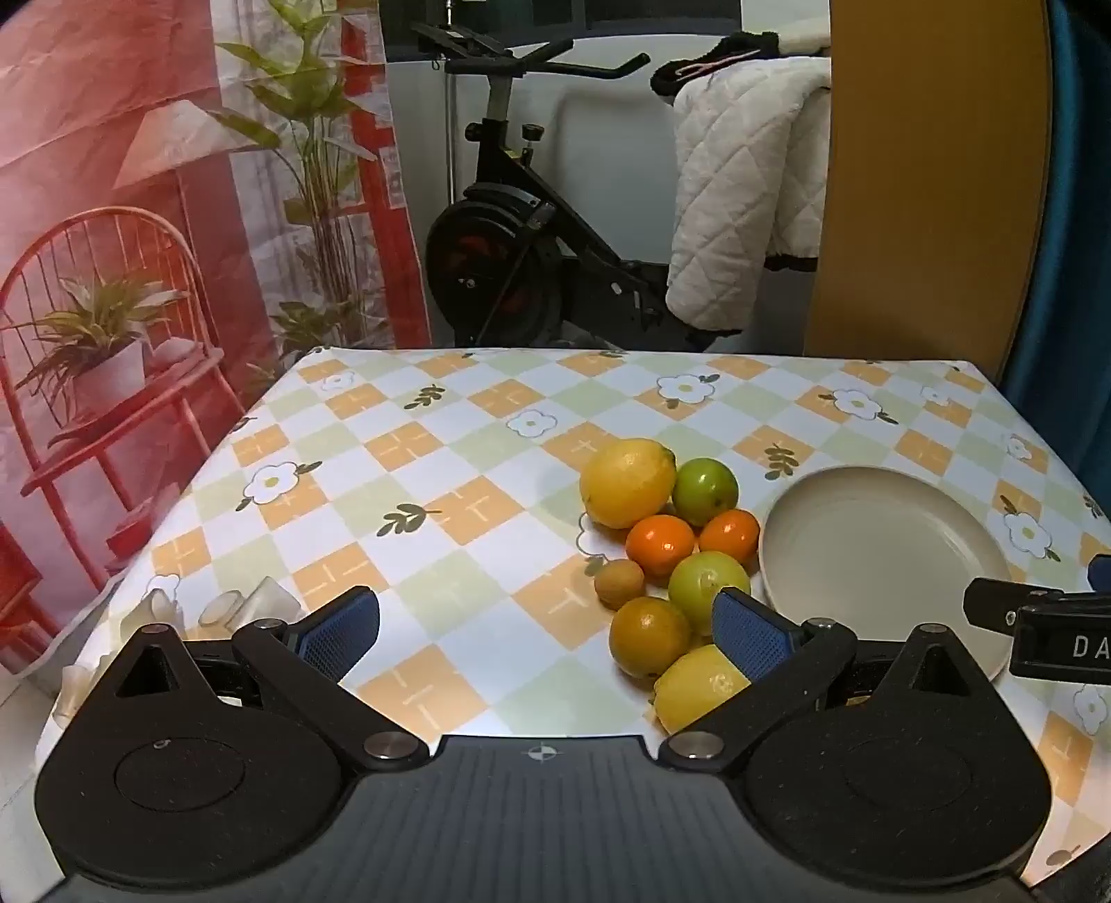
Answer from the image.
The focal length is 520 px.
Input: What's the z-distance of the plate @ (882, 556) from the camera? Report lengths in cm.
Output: 30.0 centimeters
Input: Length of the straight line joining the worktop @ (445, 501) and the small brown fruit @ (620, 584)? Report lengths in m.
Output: 0.157 meters
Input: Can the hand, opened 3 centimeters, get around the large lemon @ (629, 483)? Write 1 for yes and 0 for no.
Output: 0
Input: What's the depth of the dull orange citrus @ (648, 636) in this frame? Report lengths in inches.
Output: 9.6 inches
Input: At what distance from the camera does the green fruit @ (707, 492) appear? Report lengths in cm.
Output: 32.7 centimeters
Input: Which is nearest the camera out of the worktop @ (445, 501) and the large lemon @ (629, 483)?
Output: the large lemon
